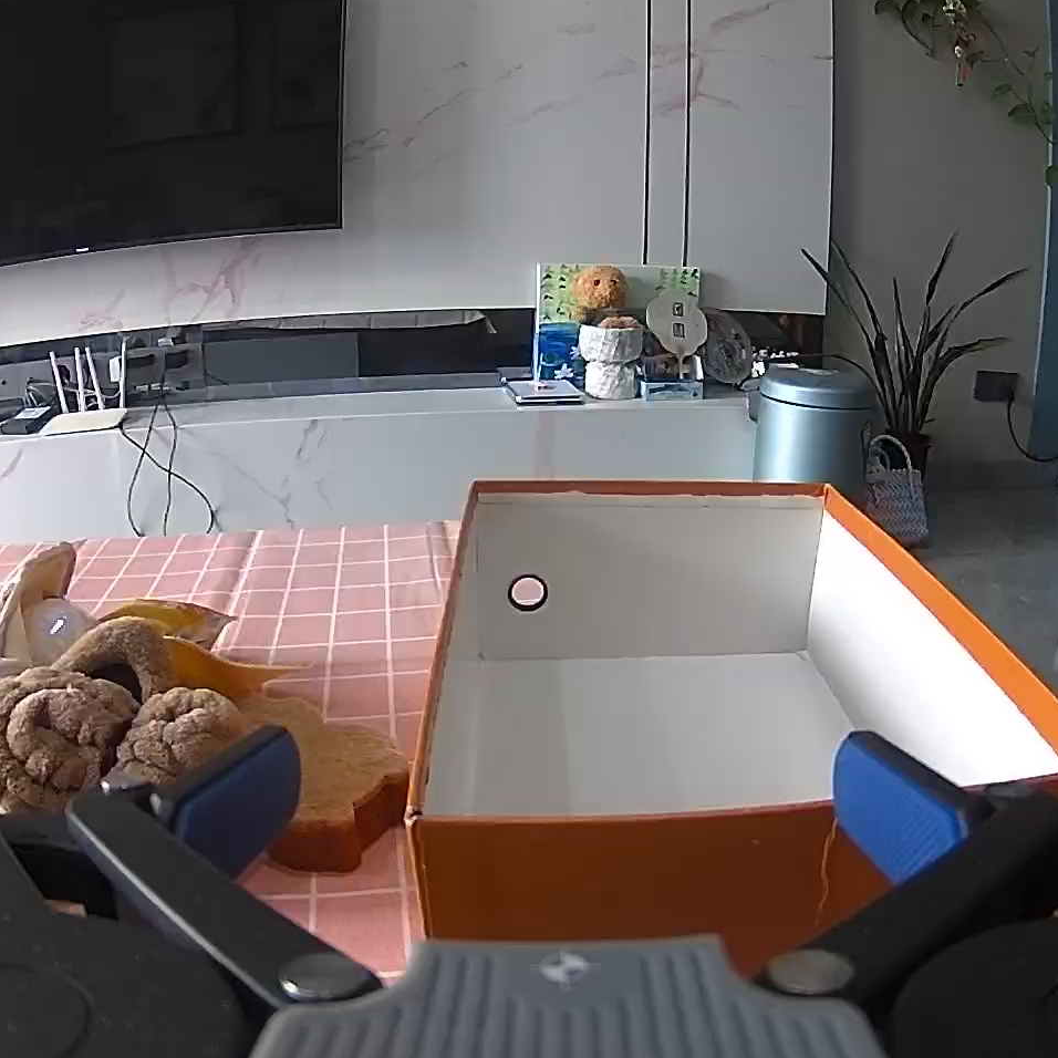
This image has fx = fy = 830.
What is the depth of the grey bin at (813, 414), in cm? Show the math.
Physical size ≈ 23.3 cm
Edges: (754, 420), (866, 440)
Size in pixels = √((866 - 754)² + (440 - 420)²) = 114 px
Depth = focal length × physical size / size in pixels = 830 × 23.3 / 114 = 169.6 cm
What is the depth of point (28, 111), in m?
1.370
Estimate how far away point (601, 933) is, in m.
0.216
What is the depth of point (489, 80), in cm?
165.4
